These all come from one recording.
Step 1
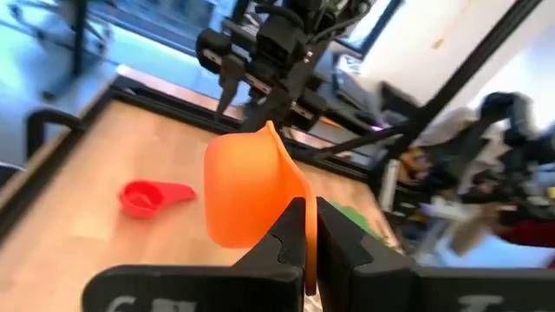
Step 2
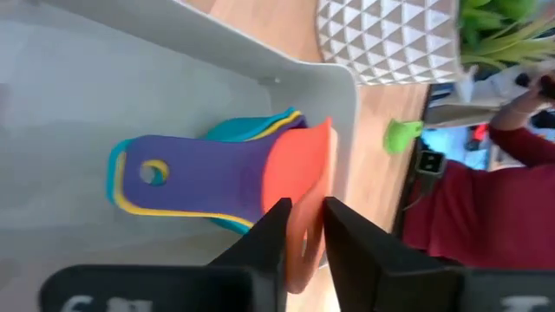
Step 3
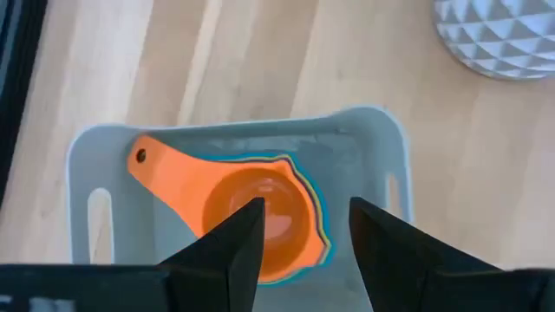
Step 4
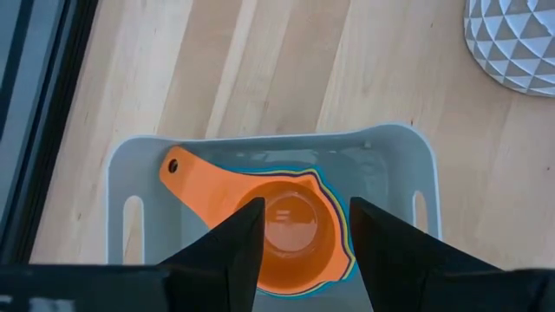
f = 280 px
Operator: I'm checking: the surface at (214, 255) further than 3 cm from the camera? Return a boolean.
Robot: true
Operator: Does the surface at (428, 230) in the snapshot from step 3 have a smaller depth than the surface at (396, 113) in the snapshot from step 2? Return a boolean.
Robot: true
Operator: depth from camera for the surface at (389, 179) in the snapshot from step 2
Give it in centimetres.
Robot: 48.2
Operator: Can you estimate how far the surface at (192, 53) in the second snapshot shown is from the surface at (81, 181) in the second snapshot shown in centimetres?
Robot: 10.0
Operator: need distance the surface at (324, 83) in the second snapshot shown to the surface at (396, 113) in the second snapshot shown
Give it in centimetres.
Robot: 32.5
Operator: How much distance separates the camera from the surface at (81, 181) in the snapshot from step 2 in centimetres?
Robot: 15.1
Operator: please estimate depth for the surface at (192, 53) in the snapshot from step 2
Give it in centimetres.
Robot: 18.1
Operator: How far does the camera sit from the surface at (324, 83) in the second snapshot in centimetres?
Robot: 19.2
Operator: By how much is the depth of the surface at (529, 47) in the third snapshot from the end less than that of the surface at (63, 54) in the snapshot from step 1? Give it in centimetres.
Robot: 195.5
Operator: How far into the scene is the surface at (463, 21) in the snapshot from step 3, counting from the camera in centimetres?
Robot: 18.7
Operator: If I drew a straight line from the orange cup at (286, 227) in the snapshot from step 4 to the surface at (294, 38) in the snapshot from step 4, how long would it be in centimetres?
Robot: 16.3
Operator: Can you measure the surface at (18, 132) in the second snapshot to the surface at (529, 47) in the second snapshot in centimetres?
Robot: 34.3
